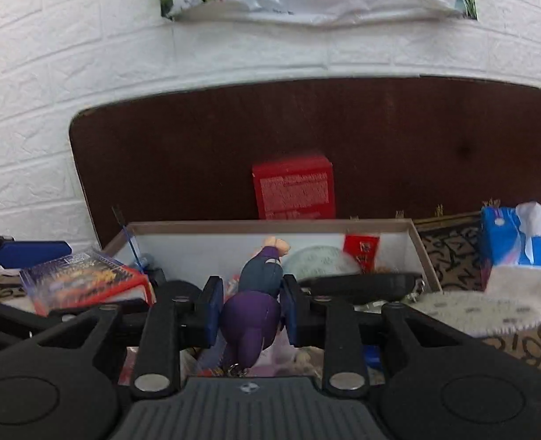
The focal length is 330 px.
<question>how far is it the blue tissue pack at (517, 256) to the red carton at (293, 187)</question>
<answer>29.8 cm</answer>
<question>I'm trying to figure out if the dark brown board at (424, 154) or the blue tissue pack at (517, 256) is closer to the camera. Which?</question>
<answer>The blue tissue pack</answer>
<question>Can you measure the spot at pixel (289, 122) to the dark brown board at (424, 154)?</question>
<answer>21.5 cm</answer>
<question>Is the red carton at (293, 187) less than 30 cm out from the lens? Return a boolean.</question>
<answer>False</answer>
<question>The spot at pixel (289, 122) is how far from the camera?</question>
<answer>42.3 cm</answer>
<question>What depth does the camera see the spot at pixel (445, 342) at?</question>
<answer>7.1 cm</answer>
